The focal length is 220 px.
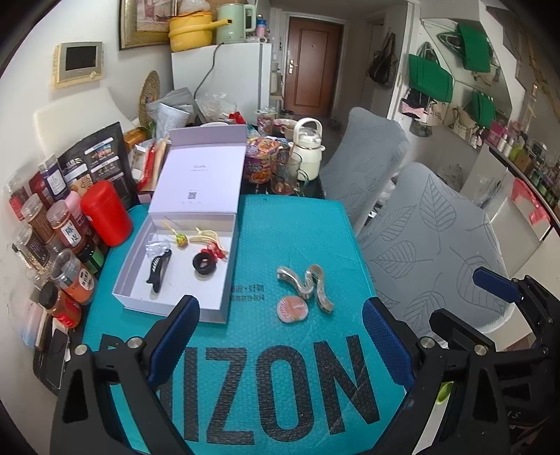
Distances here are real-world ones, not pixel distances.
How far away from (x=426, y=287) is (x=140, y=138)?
96.1 centimetres

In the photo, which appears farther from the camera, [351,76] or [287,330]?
[351,76]

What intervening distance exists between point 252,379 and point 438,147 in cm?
238.9

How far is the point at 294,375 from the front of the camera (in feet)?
0.97

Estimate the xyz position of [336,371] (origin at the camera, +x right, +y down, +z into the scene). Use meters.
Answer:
(0.097, 0.226, 0.300)

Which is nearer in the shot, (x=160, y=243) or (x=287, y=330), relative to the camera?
(x=287, y=330)

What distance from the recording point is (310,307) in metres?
0.38

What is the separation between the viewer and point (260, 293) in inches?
15.65

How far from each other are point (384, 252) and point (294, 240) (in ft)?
0.81

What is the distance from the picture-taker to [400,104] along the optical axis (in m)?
1.37

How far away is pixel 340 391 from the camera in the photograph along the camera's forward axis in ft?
0.90

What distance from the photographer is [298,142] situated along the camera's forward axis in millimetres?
577

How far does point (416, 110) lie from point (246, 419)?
206.2 cm

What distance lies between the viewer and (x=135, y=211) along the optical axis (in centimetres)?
51.9

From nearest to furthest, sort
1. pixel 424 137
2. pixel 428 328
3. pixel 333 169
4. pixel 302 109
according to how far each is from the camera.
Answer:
1. pixel 428 328
2. pixel 333 169
3. pixel 424 137
4. pixel 302 109

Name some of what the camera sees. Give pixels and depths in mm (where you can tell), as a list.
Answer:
- open white box [140,294]: 364 mm
- red canister [105,214]: 380 mm
- round pink compact [292,310]: 366 mm
- black ring [205,264]
- cream clip [208,240]: 458 mm
- lollipop [180,240]: 440 mm

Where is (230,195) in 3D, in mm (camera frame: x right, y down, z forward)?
(-109, -92, 470)

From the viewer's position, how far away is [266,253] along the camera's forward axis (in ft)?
1.51
